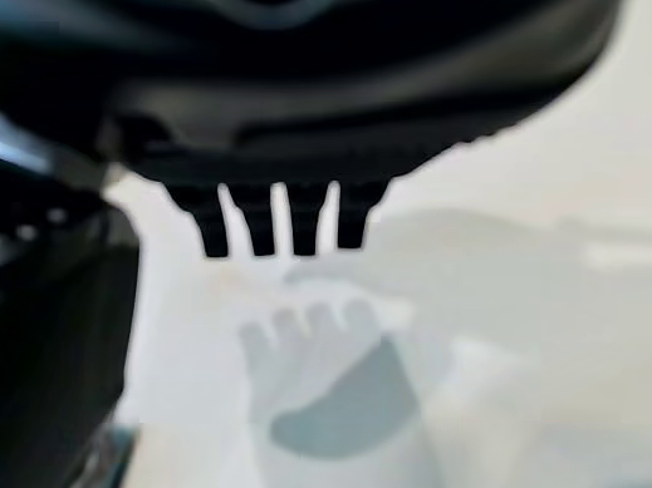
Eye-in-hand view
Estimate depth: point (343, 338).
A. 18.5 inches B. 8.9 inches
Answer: B.
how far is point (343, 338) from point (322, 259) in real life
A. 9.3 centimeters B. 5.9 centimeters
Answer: B.
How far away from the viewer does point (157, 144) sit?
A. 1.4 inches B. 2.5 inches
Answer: B.
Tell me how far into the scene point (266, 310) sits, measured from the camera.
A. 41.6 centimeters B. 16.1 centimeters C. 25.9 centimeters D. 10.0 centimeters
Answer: C.
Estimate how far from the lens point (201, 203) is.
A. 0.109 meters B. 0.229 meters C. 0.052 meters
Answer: A.
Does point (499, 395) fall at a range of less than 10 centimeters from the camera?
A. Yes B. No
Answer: B.
